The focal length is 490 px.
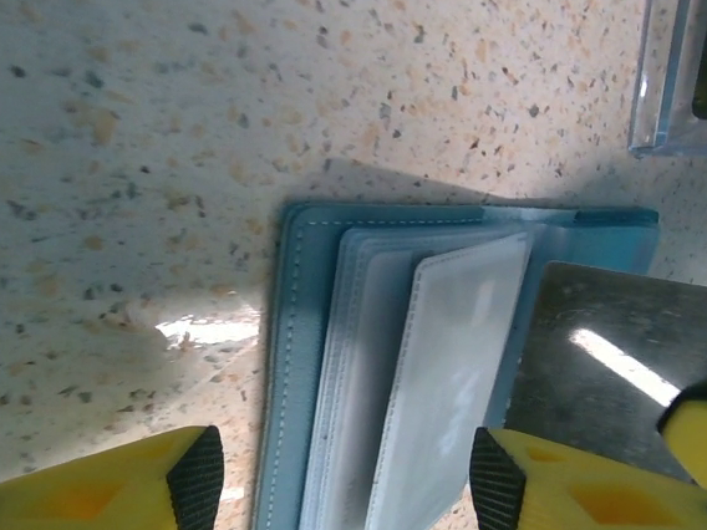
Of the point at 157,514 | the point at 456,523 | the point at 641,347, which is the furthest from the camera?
the point at 456,523

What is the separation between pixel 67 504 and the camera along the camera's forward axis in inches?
2.59

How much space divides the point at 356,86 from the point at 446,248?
0.04 metres

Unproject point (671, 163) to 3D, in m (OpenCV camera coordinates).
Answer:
(0.122, -0.039, 0.188)

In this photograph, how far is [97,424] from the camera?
9.5cm

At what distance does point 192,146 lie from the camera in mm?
88

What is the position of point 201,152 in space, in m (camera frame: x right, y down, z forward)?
(-0.028, -0.021, 0.089)

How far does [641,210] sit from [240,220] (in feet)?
0.52

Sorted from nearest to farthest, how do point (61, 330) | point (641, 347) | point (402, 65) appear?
point (61, 330) < point (402, 65) < point (641, 347)

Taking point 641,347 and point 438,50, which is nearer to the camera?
point 438,50

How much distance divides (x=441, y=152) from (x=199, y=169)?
0.06m

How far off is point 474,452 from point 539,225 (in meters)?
0.08

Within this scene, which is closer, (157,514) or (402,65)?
(157,514)

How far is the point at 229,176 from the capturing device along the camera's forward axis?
9.3cm

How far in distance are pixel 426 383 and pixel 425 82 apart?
0.234 feet

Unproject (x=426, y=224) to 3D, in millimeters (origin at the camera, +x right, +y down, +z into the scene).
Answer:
(18, -10, 123)

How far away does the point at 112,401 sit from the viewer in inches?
3.75

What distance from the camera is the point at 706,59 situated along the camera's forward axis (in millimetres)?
172

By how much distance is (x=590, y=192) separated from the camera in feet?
0.54

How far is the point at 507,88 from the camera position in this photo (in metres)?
0.13

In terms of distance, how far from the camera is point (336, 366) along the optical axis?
0.11m

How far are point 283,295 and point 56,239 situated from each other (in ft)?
0.14

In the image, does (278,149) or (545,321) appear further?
(545,321)
